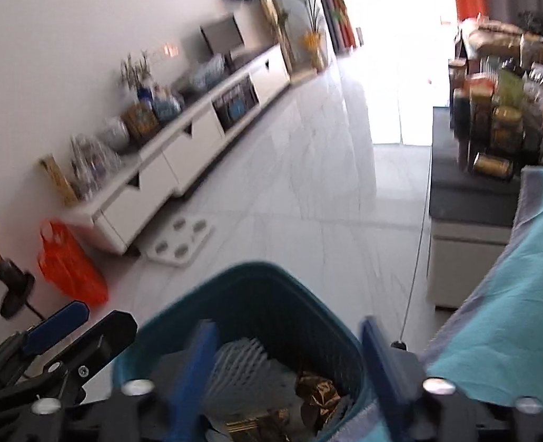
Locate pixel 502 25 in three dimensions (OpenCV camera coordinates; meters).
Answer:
(1.841, -1.660, 1.771)

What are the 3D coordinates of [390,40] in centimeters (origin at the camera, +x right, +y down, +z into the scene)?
(132.6, -209.7, 312.3)

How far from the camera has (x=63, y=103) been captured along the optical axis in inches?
53.82

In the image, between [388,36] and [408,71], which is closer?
[408,71]

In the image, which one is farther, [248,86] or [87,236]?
[248,86]

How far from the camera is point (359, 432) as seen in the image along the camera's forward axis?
0.439 feet

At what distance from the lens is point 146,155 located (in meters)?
1.485

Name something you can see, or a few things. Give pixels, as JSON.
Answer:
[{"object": "ribbed white net", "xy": [239, 374]}]

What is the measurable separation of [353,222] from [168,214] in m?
1.019

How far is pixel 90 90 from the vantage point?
1.502 metres

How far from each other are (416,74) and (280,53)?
1213 mm

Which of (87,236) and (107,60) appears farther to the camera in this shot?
(107,60)

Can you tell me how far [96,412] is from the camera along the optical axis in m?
0.064

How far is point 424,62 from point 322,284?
254.4 centimetres

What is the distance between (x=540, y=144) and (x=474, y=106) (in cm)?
22.5

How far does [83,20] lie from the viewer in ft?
4.426

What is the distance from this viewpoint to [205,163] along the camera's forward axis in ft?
6.156

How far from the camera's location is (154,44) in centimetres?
184.8
